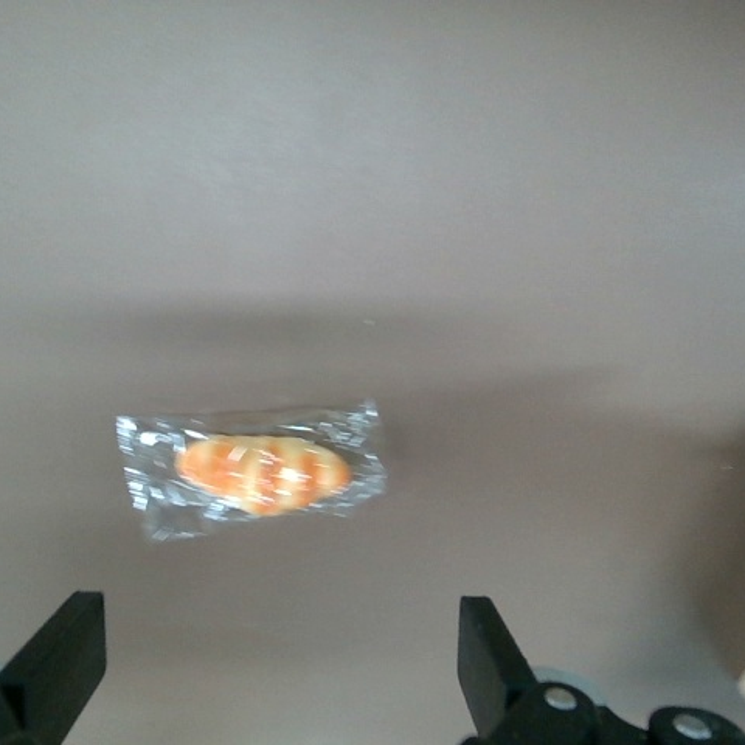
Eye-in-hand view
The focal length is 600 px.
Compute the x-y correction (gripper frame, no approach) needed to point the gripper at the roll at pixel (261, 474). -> 3.2 cm left, then 6.7 cm down
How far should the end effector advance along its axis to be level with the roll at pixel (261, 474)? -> 28.9 cm
